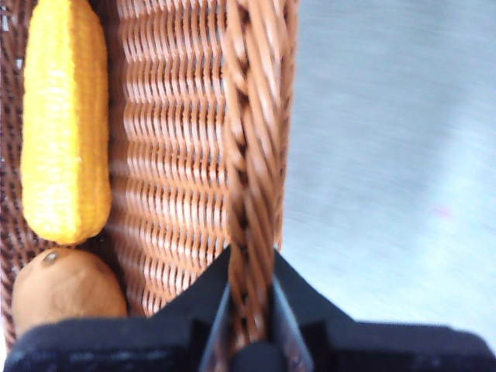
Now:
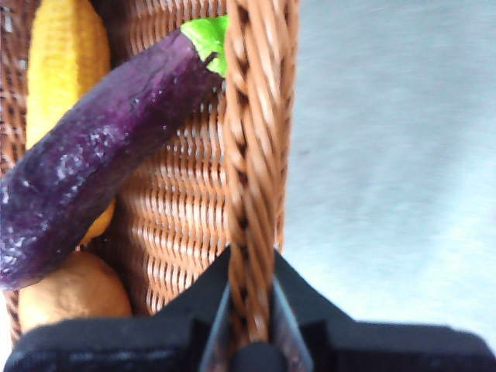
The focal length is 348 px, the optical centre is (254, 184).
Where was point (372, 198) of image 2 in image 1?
[323, 199]
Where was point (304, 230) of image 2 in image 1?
hidden
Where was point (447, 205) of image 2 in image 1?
[392, 202]
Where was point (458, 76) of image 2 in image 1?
[394, 80]
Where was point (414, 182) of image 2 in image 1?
[360, 181]
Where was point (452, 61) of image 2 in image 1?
[388, 66]
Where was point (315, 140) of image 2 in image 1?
hidden
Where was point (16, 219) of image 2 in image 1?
out of view
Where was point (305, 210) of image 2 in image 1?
hidden
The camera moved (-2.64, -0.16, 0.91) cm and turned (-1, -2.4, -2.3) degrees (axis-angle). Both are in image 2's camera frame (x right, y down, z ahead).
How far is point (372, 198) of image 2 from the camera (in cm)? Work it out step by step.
In image 1: (323, 199)
Lens distortion: small
Corrected for the turn = (323, 199) rotated by (1, 2.4, 2.3) degrees = (338, 196)
Disparity in x = 338 - 372 = -34 px
Pixels from centre = 338 - 254 = 84 px
Depth = (focal length * move right - pixels from centre * move ahead) / disparity = (348 * (-2.64) - 84 * 0.91) / (-34) = (-918.72 - 76.44) / (-34) = -995.16 / (-34) = 29.3 cm
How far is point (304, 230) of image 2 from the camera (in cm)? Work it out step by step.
In image 1: hidden, so can't triangulate
Depth ~ 30.9 cm
